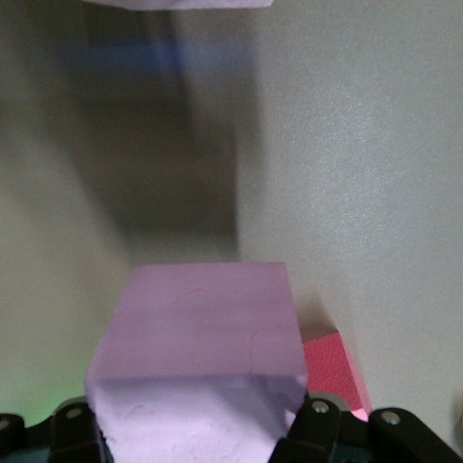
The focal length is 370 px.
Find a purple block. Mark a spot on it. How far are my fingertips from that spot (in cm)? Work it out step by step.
Where the fingertips would meet: pixel (208, 368), depth ~ 16.4 cm
Purple block: pixel (197, 376), depth ~ 11.0 cm
Ahead = object depth - fingertip depth = 11.0 - 16.4 = -5.4 cm
Right of the fingertips ~ 0.0 cm
Down from the fingertips ~ -1.7 cm
Total distance = sqrt(ahead**2 + right**2 + down**2) = sqrt((-5.4)**2 + 0.0**2 + (-1.7)**2) = 5.7 cm
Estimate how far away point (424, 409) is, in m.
0.287
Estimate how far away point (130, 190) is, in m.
0.203
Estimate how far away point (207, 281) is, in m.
0.153
